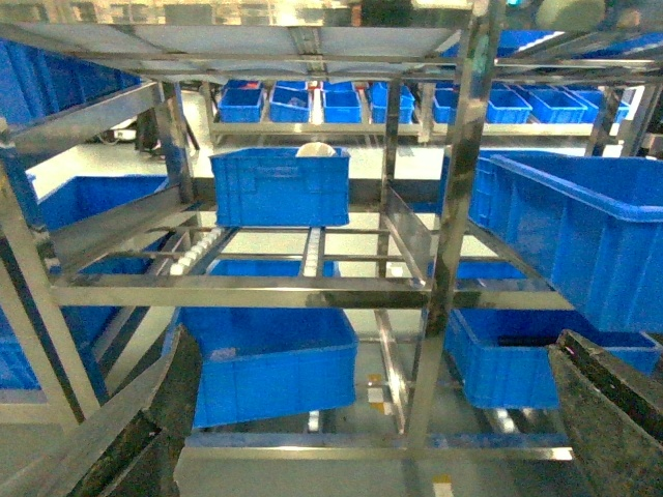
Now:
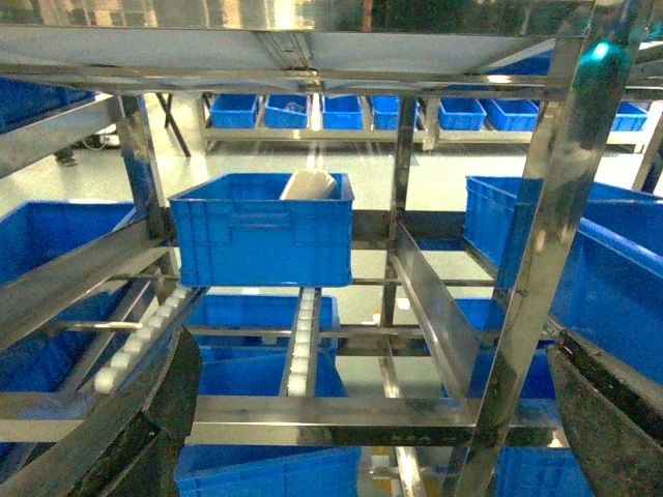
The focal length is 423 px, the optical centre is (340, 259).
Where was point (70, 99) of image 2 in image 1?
[125, 85]
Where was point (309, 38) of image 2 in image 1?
[320, 31]
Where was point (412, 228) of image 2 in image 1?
[400, 194]
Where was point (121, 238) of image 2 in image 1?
[159, 200]
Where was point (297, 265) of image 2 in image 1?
[307, 209]
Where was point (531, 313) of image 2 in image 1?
[459, 201]
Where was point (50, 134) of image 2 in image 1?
[116, 109]
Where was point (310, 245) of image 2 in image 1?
[316, 193]
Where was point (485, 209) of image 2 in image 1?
hidden
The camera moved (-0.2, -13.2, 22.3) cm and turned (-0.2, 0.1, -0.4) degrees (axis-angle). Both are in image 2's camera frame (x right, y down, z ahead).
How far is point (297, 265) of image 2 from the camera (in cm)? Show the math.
In image 1: (307, 209)
Lens distortion: small
Without the rotation = (307, 209) rotated by (0.2, -0.1, 0.4) degrees = (307, 207)
Disparity in y = 207 - 265 = -58 px
Pixels from centre = 207 - 259 = -52 px
Depth = (focal length · move down - pixels from centre · move ahead) / disparity = (423 · (-13.2) - (-52) · 22.3) / (-58) = (-5583.6 - (-1159.6)) / (-58) = -4424 / (-58) = 76.3 cm
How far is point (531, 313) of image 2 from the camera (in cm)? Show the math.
In image 1: (459, 201)
Lens distortion: small
Without the rotation = (459, 201) rotated by (0.2, -0.1, 0.4) degrees = (459, 200)
Disparity in y = 200 - 313 = -113 px
Pixels from centre = 200 - 259 = -59 px
Depth = (focal length · move down - pixels from centre · move ahead) / disparity = (423 · (-13.2) - (-59) · 22.3) / (-113) = (-5583.6 - (-1315.7)) / (-113) = -4267.9 / (-113) = 37.8 cm
